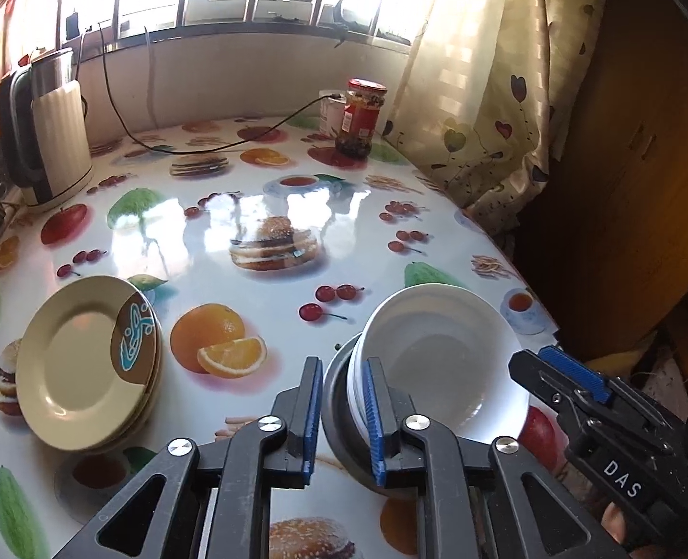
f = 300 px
Question: Of pixel (338,85) and pixel (449,358), which sits deeper in the scene?
Answer: Pixel (338,85)

Question: I want to know how far pixel (101,390) is from pixel (450,222).
Answer: 44.8 cm

Question: From the camera's viewpoint, is pixel (260,238) closer in than pixel (361,63)? Write 1 for yes and 0 for no.
Answer: 1

Question: Find the depth of pixel (101,390).
Answer: 14.2 cm

Question: the depth at pixel (450,222)?
Answer: 40.5 cm

Question: How far is it from pixel (260,238) over to pixel (338,85)?
Answer: 49.5 cm

